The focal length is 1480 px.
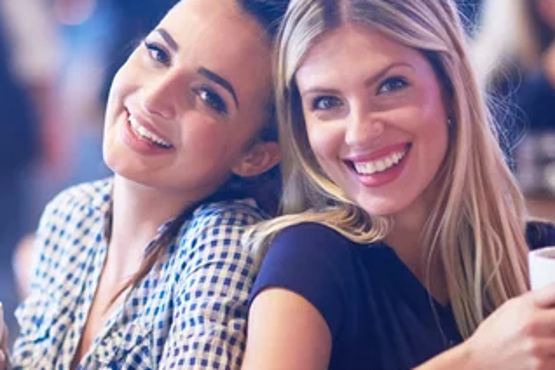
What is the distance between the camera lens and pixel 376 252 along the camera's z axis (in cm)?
178

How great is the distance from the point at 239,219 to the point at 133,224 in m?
0.18

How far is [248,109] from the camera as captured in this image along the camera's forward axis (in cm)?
186

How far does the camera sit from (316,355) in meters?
1.63

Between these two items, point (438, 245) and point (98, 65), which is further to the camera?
point (98, 65)

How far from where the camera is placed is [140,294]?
1844 millimetres

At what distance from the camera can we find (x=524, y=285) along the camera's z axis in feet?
5.98

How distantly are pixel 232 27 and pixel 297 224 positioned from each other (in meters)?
0.27

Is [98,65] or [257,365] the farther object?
[98,65]

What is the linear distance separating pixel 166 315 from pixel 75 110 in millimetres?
6314

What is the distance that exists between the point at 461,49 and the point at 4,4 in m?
2.99

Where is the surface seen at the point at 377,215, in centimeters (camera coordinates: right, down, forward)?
(12, 4, 176)

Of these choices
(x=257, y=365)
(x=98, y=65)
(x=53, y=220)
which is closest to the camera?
(x=257, y=365)

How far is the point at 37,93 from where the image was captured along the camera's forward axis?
4.74 meters

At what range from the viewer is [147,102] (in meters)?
1.83

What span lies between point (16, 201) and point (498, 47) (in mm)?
1696

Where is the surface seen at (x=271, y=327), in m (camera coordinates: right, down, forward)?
(-0.01, 0.16, 1.62)

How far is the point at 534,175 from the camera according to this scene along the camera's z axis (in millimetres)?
3587

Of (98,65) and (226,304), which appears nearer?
(226,304)

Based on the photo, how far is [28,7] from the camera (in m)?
4.62

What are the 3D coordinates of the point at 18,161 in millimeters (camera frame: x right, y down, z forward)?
(-829, -76, 4722)

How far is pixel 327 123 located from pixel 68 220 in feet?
1.58

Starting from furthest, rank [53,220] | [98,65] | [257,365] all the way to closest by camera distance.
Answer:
[98,65], [53,220], [257,365]
